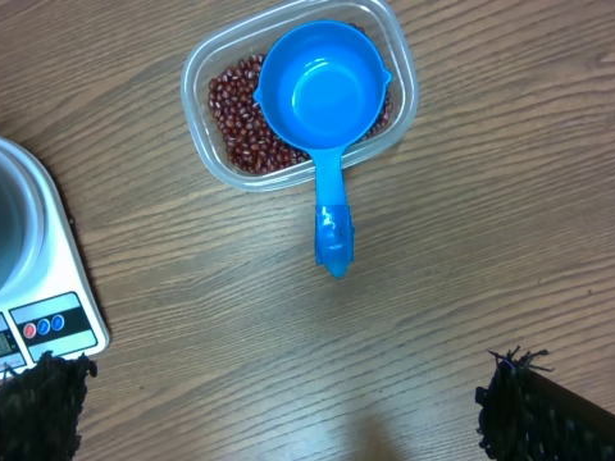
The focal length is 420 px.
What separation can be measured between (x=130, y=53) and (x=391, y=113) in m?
0.236

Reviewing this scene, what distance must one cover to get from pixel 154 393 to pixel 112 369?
46 mm

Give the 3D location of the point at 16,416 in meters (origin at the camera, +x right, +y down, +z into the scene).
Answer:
(-0.051, 0.032, 0.070)

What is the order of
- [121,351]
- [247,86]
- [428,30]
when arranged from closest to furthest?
[247,86] → [428,30] → [121,351]

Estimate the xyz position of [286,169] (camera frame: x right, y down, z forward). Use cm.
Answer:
(-1.5, -4.4, 29.9)

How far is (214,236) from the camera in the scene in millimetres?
371

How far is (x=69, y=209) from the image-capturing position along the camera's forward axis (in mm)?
372

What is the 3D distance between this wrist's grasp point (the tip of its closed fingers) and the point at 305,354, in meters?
0.295

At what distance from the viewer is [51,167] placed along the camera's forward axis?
1.208 ft

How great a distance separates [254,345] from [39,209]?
0.220 metres

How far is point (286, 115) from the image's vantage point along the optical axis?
317mm

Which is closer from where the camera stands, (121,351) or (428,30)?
(428,30)

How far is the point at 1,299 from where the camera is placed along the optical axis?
359 millimetres

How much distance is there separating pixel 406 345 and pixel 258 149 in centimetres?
21.6

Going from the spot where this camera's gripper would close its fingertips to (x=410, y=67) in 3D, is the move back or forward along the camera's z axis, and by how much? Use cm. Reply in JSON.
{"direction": "forward", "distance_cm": 18.6}

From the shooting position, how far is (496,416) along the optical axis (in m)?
0.095

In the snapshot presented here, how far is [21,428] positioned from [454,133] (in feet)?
1.166

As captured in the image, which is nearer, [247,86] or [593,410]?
[593,410]

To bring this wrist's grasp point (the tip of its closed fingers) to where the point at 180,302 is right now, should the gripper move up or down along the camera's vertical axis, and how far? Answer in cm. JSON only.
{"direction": "down", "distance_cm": 3.2}

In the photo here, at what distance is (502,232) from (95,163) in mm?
366

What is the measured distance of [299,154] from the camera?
12.64 inches

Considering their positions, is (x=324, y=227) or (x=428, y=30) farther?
(x=428, y=30)

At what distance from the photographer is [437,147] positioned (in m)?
0.359

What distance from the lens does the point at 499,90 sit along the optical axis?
353 millimetres

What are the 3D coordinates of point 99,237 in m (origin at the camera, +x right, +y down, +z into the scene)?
(-0.192, 0.006, 0.373)

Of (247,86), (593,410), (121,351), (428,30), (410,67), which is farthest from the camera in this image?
(121,351)

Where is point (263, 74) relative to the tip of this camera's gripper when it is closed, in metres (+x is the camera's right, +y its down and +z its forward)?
(-0.027, -0.142, 0.191)
